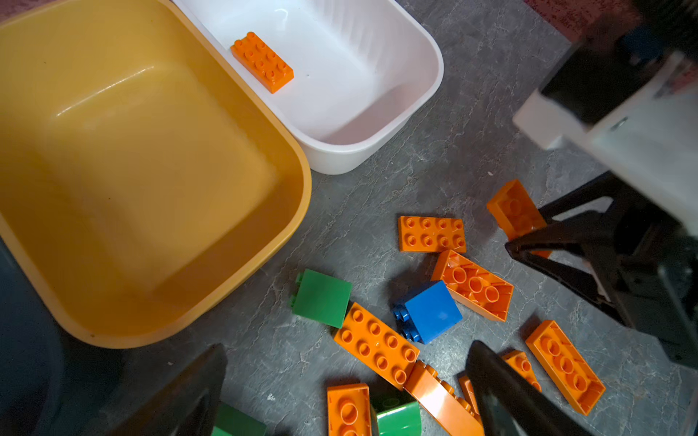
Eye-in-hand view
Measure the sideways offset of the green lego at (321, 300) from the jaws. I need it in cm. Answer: For the green lego at (321, 300): 1.7 centimeters left.
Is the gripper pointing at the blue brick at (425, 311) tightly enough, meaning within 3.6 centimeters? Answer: no
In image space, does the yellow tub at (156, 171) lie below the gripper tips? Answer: No.
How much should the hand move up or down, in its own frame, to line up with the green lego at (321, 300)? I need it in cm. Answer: The TCP, moving up or down in the gripper's frame to center on the green lego at (321, 300), needs to go 4.8 centimeters down.
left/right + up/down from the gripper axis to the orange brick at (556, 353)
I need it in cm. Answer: It's 18.7 centimeters right and 11.1 centimeters down in the gripper's frame.
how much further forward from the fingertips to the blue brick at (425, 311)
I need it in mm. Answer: 79 millimeters or so.
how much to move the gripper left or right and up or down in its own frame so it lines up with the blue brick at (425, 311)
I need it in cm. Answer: To center the blue brick at (425, 311) on the tool axis, the gripper moves 6.4 centimeters right and 6.1 centimeters down.
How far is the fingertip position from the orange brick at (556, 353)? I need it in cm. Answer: roughly 23.2 centimeters
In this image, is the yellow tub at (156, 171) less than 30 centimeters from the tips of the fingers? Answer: yes
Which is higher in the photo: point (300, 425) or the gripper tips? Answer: In the photo, the gripper tips appear higher than point (300, 425).
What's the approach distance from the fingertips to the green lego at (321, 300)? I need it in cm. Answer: 7.7 centimeters ahead.
